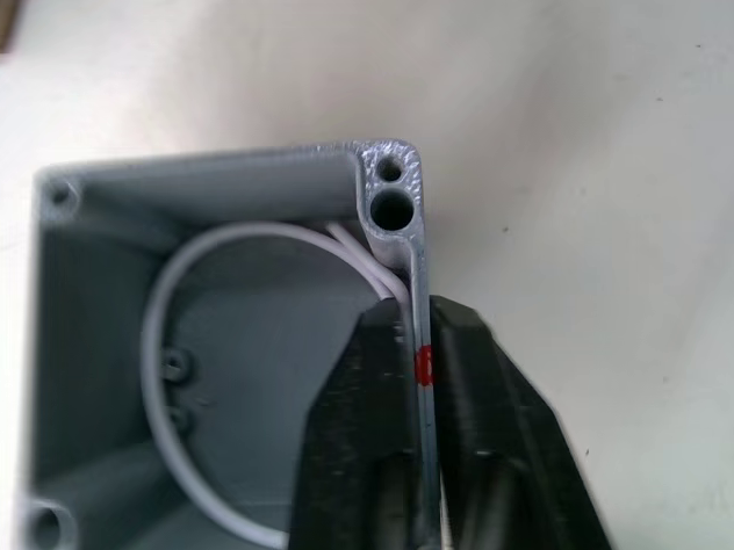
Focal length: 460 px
### From this vantage point, how far off is the spot at x=614, y=286 in centimeters? No need to be exact. Format: JSON
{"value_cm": 12}

### Estimate how far from the lens the spot at x=130, y=395 is. (Unit: centimeters) No need to be exact. Format: JSON
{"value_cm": 11}

### Distance of the spot at x=130, y=395 relative to the spot at x=54, y=270 in centimeters? No need to be exact. Format: JSON
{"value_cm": 4}

### Which object has the greater depth, the spot at x=391, y=210 or the spot at x=258, y=476? Format: JSON
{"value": "spot at x=258, y=476"}

### Between the spot at x=258, y=476 and the spot at x=553, y=309, what's the distance in centimeters? No need to be exact. Format: JSON
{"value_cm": 9}

### What distance separates the spot at x=54, y=270 from the camera in centimeters? No need to be exact. Format: JSON
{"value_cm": 9}

